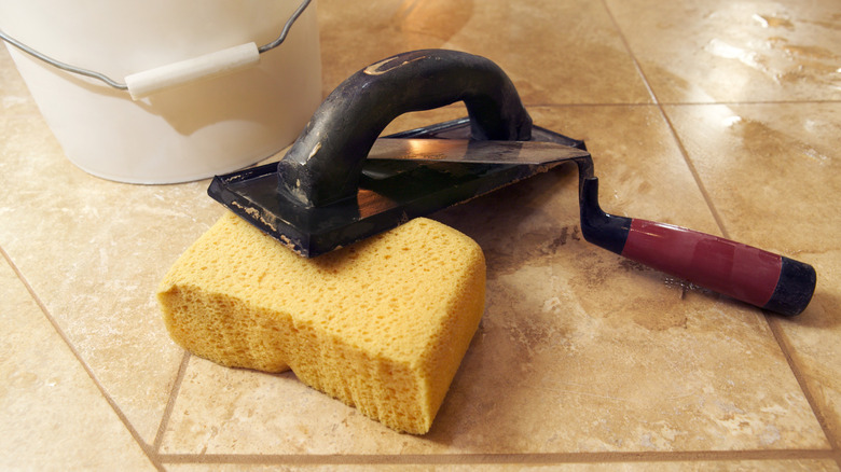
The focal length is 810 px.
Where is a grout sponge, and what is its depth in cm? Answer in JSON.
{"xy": [335, 313], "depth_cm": 41.3}
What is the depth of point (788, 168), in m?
0.61
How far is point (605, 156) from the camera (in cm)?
62.0
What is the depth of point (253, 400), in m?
0.45
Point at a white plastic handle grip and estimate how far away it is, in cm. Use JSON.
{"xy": [192, 70], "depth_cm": 51.9}
